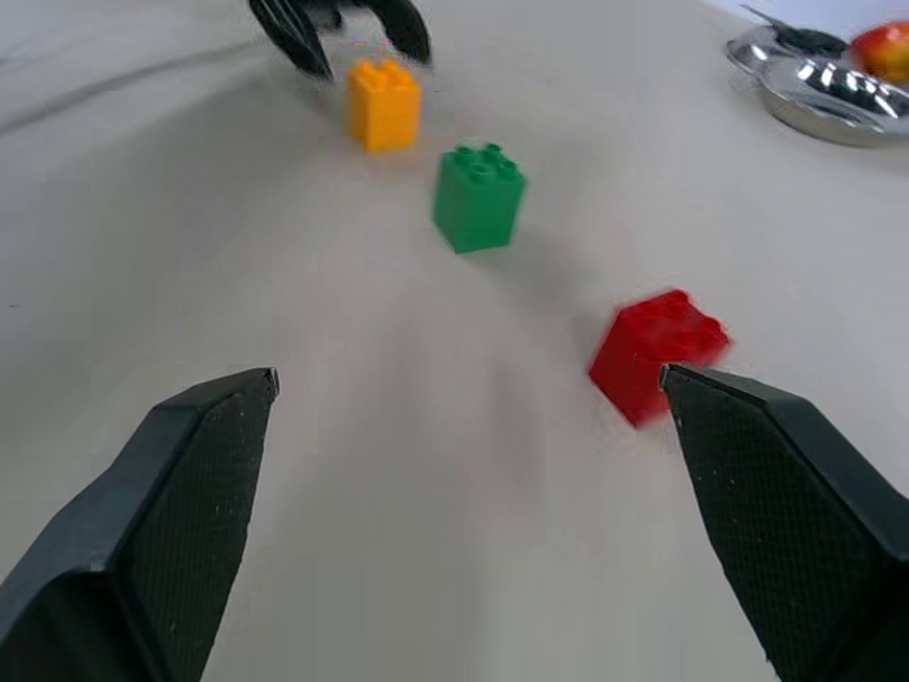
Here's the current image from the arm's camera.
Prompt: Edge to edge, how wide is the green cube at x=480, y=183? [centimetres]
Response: A gripper closing on the green cube at x=480, y=183 needs an opening of about 4.0 cm.

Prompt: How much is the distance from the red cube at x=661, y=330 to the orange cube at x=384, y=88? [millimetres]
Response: Measured in 3D, the distance from the red cube at x=661, y=330 to the orange cube at x=384, y=88 is 200 mm.

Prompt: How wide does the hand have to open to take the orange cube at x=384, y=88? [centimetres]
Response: From the image, the width of the orange cube at x=384, y=88 is estimated at 4.0 cm.

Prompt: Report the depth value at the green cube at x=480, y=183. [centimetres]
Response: Relative to the camera, the green cube at x=480, y=183 sits at a depth of 25.0 cm.

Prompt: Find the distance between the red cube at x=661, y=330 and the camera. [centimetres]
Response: The red cube at x=661, y=330 appears at a camera distance of 20.0 cm.

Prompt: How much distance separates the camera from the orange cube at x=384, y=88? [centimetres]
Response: In this image, the depth of the orange cube at x=384, y=88 is roughly 30.2 cm.

